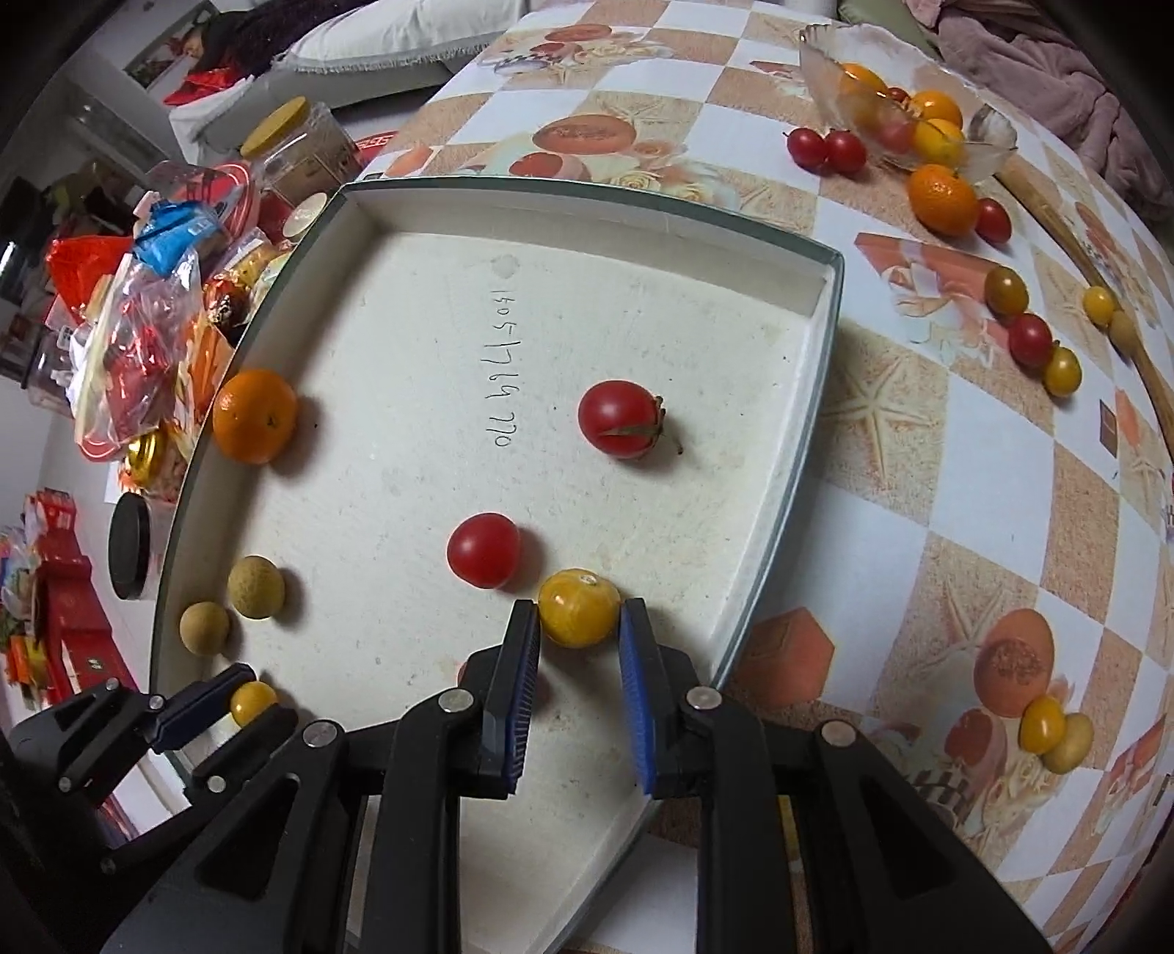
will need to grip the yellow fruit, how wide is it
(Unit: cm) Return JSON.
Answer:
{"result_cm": 2.1}
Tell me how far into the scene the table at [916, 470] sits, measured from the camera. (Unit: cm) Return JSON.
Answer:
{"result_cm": 12.0}
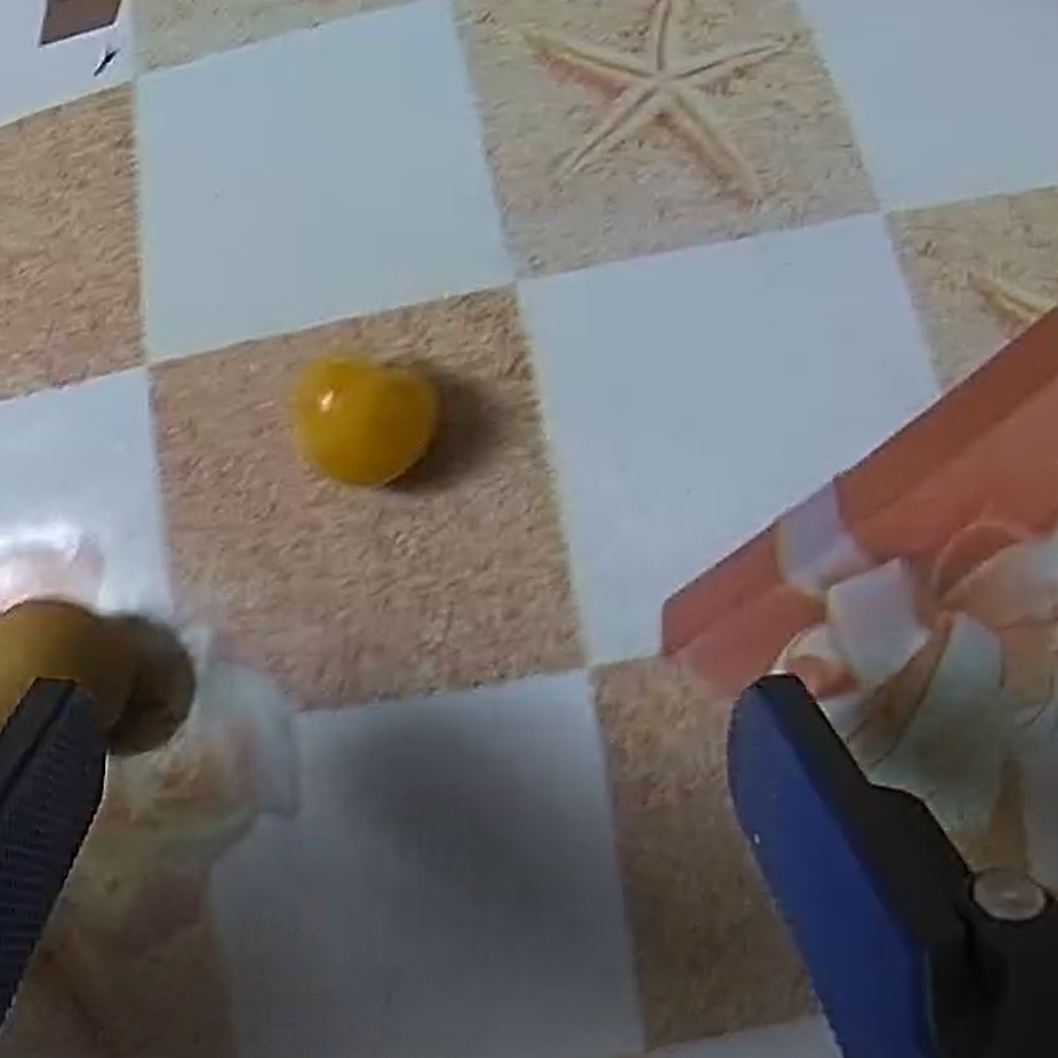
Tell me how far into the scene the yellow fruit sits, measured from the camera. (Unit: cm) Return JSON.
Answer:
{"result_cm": 14.9}
